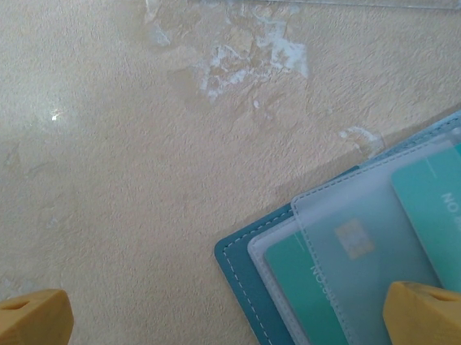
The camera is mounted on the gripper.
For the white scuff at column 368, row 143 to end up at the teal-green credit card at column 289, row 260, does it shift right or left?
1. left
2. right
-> 1
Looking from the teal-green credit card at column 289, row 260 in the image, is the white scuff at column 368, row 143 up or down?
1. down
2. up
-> 2
